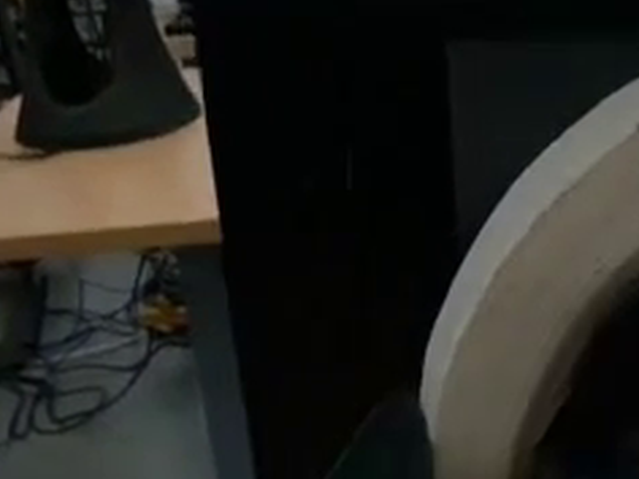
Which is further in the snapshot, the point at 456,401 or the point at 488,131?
the point at 488,131

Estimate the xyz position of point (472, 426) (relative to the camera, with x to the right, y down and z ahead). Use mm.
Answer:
(16, 19, 88)

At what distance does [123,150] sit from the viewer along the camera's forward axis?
3.897 ft

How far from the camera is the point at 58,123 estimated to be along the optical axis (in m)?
1.170

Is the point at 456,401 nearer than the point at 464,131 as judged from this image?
Yes

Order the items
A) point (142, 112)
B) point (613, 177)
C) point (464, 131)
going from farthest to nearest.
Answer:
1. point (142, 112)
2. point (464, 131)
3. point (613, 177)

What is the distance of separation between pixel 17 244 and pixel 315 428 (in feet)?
2.669

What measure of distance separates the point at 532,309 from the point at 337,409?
0.321 ft

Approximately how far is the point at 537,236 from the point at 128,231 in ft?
2.881

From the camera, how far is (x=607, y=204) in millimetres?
84

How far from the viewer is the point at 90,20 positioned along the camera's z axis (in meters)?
1.182

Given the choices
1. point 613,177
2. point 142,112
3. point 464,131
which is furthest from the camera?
point 142,112

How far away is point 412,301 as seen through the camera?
0.564 feet

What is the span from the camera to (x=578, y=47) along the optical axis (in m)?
0.157

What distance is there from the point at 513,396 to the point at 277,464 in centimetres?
10.3

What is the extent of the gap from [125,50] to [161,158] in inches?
6.47

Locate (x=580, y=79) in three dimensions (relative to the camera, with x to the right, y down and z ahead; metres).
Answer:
(0.048, -0.029, 0.159)

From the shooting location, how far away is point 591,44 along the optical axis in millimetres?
157

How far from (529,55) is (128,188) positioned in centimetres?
91.6

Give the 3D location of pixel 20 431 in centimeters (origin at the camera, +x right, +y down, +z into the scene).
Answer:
(-61.2, 40.1, 185.1)

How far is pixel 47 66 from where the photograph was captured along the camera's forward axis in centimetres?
117.2

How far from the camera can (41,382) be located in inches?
79.31
